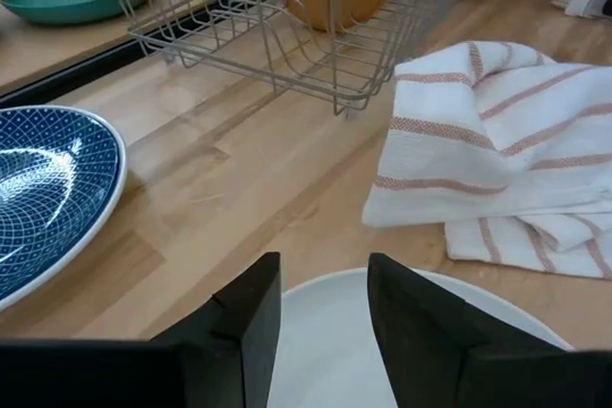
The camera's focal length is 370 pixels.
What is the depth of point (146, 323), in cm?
22.0
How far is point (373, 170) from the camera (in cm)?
29.7
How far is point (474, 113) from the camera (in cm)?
19.3
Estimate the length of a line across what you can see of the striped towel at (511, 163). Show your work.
Actual span ≈ 14.6 cm
Endpoints: (498, 263), (528, 48)
Span in pixels = √((528 − 498)² + (263 − 48)²) = 217 px
